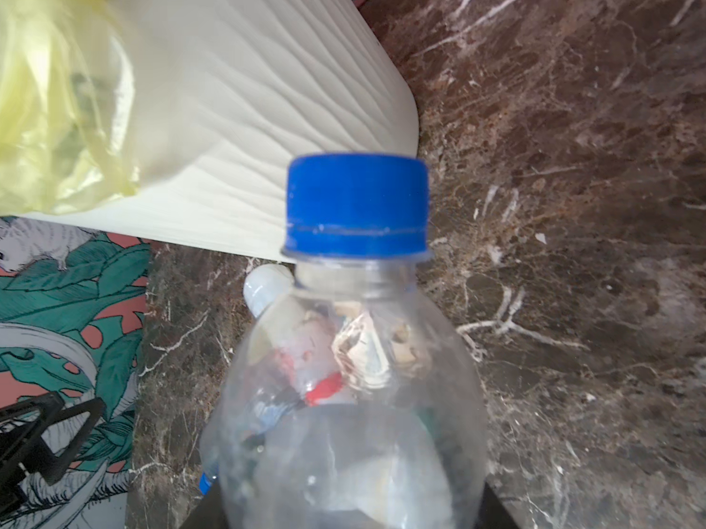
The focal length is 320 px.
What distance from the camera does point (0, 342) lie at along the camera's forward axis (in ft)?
1.752

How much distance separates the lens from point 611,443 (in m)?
0.182

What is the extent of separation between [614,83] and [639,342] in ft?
0.504

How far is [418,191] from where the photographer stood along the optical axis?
73mm

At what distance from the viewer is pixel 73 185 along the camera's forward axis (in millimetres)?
133

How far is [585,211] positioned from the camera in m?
0.209

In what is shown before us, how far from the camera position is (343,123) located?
218 mm

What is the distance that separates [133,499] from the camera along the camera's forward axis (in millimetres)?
550

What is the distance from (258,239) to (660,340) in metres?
0.255

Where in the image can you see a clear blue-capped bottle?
(353, 369)

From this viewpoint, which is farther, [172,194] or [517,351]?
[517,351]

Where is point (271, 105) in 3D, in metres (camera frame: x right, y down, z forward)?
(-0.045, -0.082, 0.177)

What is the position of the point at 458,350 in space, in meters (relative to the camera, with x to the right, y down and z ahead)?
(0.024, 0.019, 0.075)

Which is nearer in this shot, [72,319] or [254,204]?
[254,204]

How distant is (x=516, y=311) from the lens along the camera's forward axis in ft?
0.736

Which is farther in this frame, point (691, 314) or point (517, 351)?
point (517, 351)

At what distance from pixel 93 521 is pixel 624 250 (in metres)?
0.850

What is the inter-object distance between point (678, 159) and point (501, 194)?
94 mm
